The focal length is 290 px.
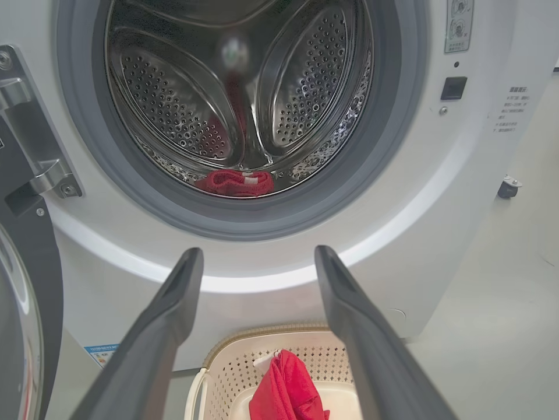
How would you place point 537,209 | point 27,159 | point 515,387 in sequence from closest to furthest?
1. point 27,159
2. point 515,387
3. point 537,209

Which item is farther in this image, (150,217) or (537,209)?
(537,209)

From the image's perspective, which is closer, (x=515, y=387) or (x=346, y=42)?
(x=346, y=42)

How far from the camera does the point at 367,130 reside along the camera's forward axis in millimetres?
312

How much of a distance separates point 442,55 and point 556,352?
23.66 inches

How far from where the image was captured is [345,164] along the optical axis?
1.082 feet

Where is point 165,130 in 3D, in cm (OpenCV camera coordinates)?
(-12.4, -8.5, 30.1)

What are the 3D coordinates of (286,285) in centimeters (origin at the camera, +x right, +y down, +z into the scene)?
(0.8, 10.1, 36.7)

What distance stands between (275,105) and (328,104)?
0.186 ft

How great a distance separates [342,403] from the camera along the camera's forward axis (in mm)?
437

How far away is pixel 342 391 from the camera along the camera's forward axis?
17.64 inches

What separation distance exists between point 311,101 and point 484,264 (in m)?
0.661

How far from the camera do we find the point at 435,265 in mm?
401

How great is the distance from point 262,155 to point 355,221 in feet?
0.455

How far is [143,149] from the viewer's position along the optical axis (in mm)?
295

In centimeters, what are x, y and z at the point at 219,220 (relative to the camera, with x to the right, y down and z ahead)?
(-6.9, 1.3, 31.8)

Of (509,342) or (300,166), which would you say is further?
(509,342)

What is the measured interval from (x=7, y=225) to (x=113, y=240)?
11.8 cm

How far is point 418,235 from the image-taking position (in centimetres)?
35.8

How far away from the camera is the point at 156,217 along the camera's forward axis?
0.299 meters

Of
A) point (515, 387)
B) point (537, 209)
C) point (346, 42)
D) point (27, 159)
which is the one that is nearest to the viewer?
point (27, 159)

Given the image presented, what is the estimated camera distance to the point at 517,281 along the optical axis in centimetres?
67.0

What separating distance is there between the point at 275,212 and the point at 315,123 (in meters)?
0.111
